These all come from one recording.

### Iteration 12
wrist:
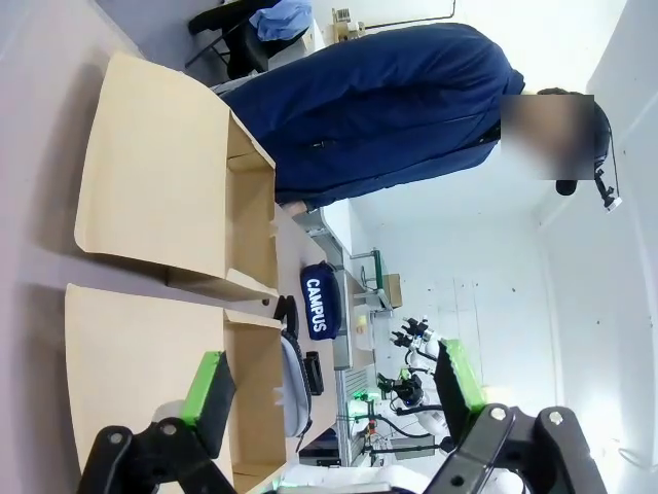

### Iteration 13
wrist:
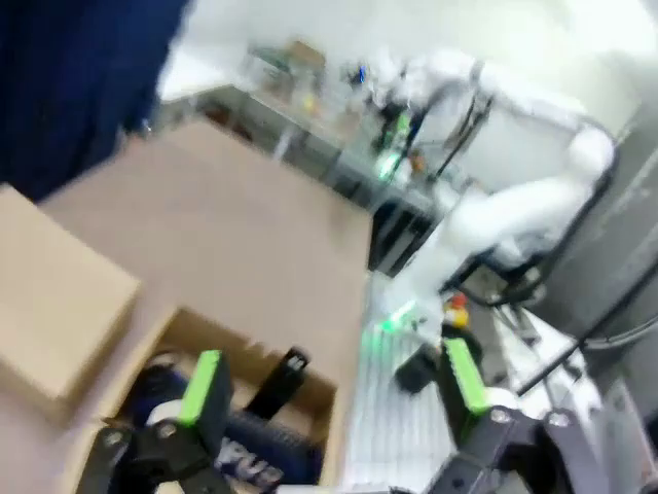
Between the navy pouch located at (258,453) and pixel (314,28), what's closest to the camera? the navy pouch located at (258,453)
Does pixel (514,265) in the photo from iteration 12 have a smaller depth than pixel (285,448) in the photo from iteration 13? no
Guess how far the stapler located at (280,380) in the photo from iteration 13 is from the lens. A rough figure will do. 0.4 meters
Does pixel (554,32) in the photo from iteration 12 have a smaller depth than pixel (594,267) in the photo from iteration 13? yes
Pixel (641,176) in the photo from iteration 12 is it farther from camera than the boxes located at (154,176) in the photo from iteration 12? yes
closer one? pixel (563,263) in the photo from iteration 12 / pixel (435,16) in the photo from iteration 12 pixel (435,16) in the photo from iteration 12
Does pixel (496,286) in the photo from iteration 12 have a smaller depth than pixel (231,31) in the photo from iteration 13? no
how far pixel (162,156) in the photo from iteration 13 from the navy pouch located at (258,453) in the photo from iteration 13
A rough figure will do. 0.7 meters
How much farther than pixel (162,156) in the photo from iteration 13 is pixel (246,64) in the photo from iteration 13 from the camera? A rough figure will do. 1.1 meters
